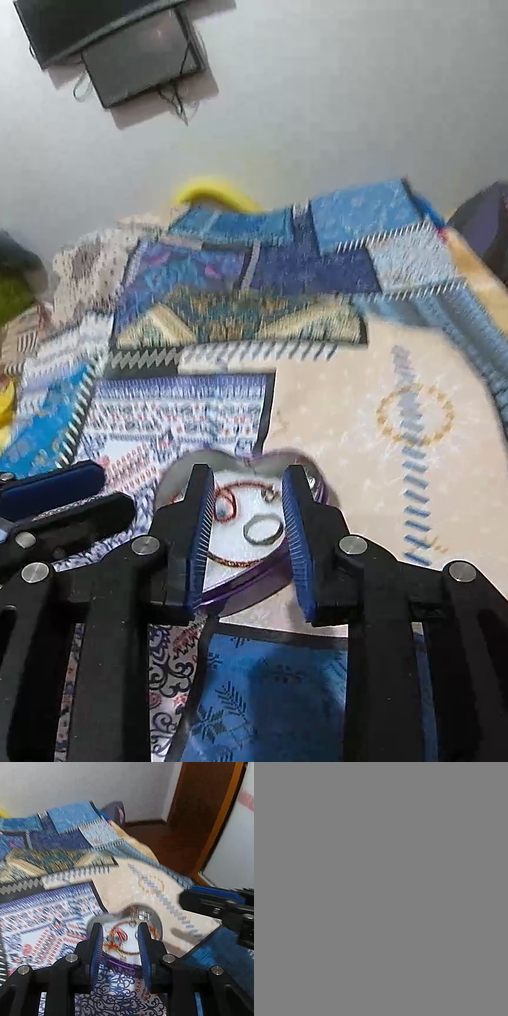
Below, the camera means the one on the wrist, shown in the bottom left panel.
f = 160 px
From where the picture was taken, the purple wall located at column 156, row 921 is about 0.218m away.
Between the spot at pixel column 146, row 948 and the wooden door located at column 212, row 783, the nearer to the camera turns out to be the spot at pixel column 146, row 948.
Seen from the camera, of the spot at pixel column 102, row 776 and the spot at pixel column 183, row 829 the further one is the spot at pixel column 183, row 829.
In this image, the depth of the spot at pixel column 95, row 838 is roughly 0.561m.
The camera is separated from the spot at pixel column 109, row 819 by 0.656m.
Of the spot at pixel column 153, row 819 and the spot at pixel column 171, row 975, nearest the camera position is the spot at pixel column 171, row 975.
